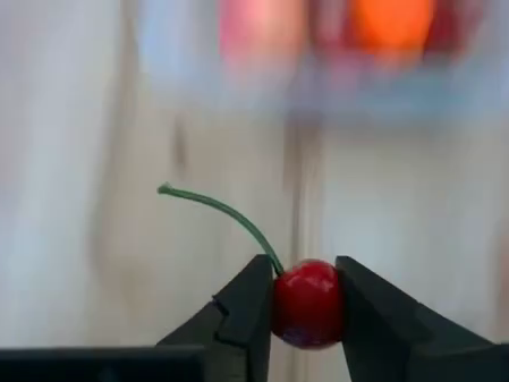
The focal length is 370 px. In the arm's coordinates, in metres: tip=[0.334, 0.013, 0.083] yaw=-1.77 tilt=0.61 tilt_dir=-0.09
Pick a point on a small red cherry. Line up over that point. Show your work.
Small red cherry: pixel (308, 300)
Where the gripper would land: (302, 271)
Error right in the image: about 0.002 m
Error up in the image: about -0.009 m
Image right, in the arm's axes = (cos(yaw), sin(yaw)) = (cos(-1.77), sin(-1.77)) = (-0.198, -0.980)
Image up, in the arm's axes = (-sin(yaw), cos(yaw)) = (0.980, -0.198)
Move = error right * image right + error up * image up = 0.002 * (-0.198, -0.980) + (-0.009) * (0.980, -0.198) = (-0.009, 0.000) m
Target = tip + move = (0.334, 0.013) + (-0.009, 0.000) = (0.325, 0.013) m
Distance to move = sqrt((-0.009)^2 + 0.000^2) = 0.009 m
Lined up before the move (within 0.02 m)? 0.009 < 0.02, so yes
